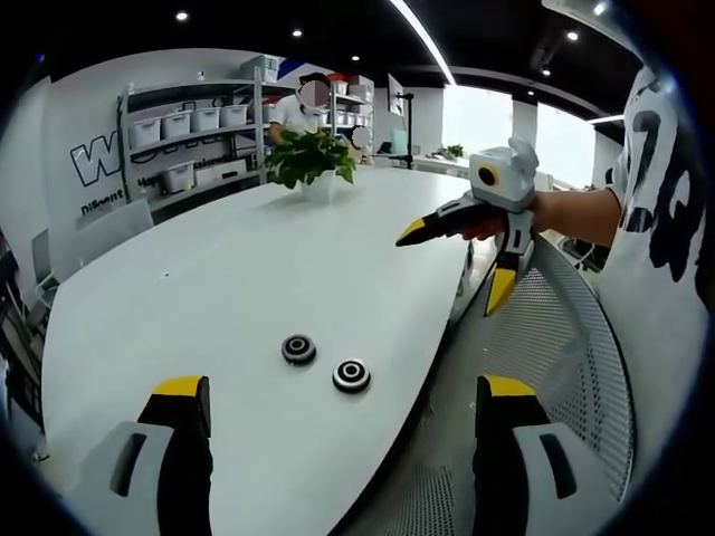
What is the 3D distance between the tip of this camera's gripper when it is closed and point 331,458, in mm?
147

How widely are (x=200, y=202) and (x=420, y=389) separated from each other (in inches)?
114.95

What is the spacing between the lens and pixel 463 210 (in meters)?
0.27

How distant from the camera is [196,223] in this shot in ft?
2.54

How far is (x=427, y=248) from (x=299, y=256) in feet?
1.00

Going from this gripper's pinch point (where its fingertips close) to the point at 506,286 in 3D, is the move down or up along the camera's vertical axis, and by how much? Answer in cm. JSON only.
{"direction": "up", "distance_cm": 4.5}

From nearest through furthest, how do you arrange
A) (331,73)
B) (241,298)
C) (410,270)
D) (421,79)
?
(241,298)
(410,270)
(331,73)
(421,79)

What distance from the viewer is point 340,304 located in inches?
15.35

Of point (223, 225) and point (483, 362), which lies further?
point (223, 225)

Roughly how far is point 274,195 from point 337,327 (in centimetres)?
88.5

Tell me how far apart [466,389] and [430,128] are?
5.78m

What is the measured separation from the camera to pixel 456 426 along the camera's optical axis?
202 millimetres

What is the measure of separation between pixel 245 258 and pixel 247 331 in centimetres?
24.5

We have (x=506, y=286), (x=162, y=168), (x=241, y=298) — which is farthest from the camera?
(x=162, y=168)

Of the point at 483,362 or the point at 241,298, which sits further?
the point at 241,298

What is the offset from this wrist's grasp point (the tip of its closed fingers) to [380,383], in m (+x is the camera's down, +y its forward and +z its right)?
(0.077, 0.147, 0.030)

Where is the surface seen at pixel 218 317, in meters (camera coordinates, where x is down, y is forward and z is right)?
(0.078, 0.351, -0.228)

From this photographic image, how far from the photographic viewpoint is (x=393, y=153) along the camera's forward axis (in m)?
1.97

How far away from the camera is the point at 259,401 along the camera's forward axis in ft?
0.77

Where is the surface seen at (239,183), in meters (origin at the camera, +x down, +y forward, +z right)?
(-1.118, 2.626, -1.438)

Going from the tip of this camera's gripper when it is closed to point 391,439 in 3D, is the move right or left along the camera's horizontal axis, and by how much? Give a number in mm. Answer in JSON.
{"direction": "right", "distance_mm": 37}

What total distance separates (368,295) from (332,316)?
0.262 ft

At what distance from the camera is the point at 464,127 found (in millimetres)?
4170

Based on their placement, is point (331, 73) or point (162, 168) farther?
point (331, 73)

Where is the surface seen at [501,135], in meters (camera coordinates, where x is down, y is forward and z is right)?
(-2.986, 3.812, 3.256)

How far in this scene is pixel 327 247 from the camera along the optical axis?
0.57 meters

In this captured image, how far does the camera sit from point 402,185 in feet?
3.95
